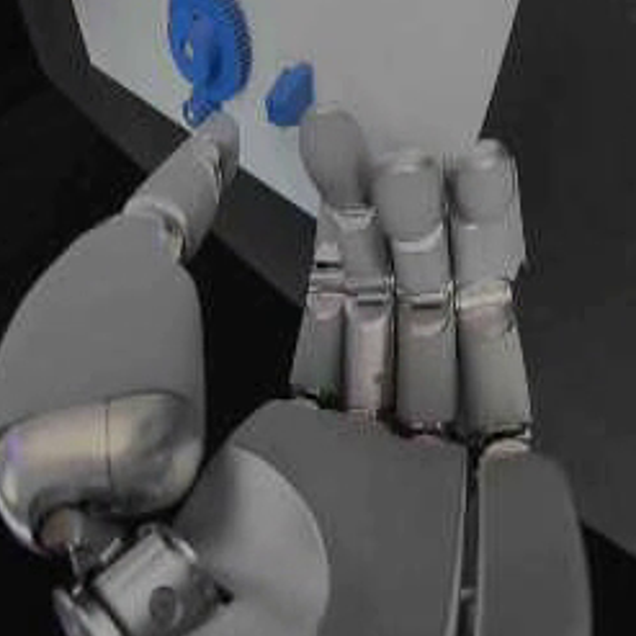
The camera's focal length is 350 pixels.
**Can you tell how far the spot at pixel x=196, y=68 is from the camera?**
Somewhere near 16.7cm.

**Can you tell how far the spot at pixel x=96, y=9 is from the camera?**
Somewhere near 22.0cm.

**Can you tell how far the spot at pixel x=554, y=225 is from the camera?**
Somewhere near 13.7cm.

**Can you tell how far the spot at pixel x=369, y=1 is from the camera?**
Somewhere near 11.4cm.

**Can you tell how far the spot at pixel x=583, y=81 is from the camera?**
Somewhere near 9.3cm.

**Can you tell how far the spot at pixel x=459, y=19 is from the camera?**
Somewhere near 10.1cm.

